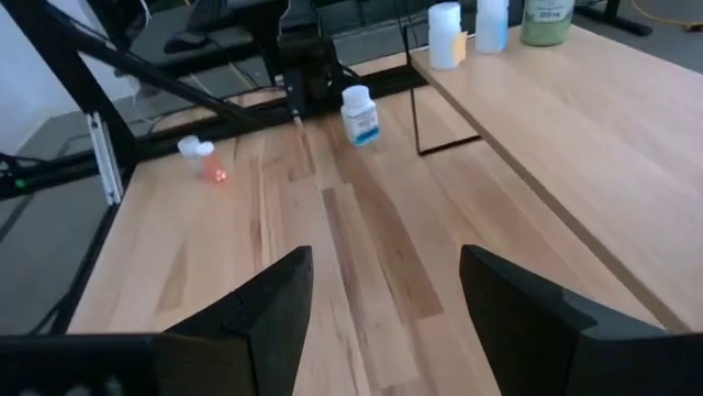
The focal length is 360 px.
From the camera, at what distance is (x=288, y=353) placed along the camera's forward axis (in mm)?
79

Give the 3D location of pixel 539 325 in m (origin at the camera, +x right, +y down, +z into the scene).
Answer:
(0.035, 0.024, 0.067)

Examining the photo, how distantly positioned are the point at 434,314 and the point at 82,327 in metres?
0.385

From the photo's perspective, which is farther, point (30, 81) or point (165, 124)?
point (30, 81)

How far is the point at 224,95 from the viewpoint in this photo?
845 millimetres

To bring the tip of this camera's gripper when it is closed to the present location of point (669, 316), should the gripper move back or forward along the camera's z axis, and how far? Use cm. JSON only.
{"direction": "forward", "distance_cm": 5.5}

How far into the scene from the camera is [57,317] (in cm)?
40.5

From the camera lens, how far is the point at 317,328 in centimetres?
34.6

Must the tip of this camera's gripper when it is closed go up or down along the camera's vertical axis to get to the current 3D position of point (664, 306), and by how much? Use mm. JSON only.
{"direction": "down", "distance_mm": 32}

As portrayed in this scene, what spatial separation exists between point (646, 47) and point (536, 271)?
289.9 centimetres

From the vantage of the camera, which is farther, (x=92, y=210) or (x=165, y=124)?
(x=165, y=124)

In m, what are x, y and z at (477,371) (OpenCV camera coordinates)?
(0.099, 0.143, 0.293)

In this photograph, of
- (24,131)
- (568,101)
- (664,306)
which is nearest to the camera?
(664,306)

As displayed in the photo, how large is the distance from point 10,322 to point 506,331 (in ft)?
1.801

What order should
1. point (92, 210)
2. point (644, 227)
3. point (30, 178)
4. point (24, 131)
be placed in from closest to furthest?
point (644, 227) < point (92, 210) < point (30, 178) < point (24, 131)

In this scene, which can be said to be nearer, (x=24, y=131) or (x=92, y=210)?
(x=92, y=210)

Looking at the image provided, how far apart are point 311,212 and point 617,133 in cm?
33.5

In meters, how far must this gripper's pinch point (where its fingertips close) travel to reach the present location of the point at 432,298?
0.261

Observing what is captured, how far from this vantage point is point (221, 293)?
1.302 feet

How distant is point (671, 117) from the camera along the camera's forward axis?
267 mm

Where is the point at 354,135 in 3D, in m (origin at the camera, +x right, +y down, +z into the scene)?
(-0.006, -0.097, 0.549)

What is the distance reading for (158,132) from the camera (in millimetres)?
669

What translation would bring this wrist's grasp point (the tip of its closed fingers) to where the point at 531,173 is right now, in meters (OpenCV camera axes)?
(0.111, -0.036, 0.138)

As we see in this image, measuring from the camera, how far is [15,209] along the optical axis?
23.51 inches

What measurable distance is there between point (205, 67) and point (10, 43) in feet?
9.793

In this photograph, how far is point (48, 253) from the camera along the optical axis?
0.496m

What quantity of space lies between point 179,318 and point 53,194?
433mm
